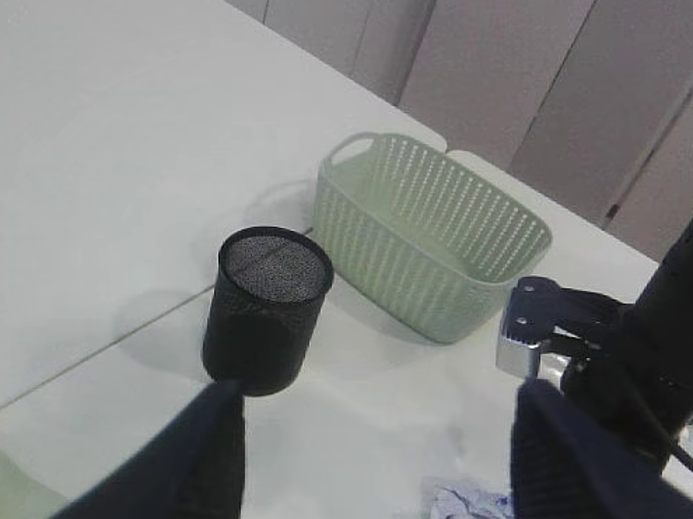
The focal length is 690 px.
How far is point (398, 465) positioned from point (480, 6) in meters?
1.54

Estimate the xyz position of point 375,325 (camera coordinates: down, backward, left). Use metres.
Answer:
(0.059, -0.620, -0.027)

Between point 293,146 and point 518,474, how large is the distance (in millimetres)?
719

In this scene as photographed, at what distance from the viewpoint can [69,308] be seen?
0.55 metres

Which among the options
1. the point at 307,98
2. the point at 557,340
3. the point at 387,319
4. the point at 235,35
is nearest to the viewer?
the point at 557,340

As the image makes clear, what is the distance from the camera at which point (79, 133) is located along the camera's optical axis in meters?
0.72

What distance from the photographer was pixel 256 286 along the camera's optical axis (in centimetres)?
52.9

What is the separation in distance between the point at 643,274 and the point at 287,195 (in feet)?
1.39

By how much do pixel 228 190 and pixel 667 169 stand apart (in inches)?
53.67

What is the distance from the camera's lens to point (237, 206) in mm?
695

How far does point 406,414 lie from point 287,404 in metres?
0.10

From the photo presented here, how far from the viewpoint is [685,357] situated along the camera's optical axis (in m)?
0.38

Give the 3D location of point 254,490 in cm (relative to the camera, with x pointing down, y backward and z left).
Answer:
(15.5, -47.0, 6.2)

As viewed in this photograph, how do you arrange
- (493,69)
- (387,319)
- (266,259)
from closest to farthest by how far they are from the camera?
(266,259) → (387,319) → (493,69)

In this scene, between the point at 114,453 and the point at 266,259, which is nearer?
the point at 114,453

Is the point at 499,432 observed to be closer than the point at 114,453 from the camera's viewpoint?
No

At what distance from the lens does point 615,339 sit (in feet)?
1.32

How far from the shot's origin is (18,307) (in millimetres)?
535

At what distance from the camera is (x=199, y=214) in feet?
2.20

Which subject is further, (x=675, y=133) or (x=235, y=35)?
(x=675, y=133)

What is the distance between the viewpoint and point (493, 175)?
2.875 ft

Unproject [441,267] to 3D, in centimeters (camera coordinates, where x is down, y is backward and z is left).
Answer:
(0.7, -56.0, -7.8)

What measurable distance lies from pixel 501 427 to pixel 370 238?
0.19m
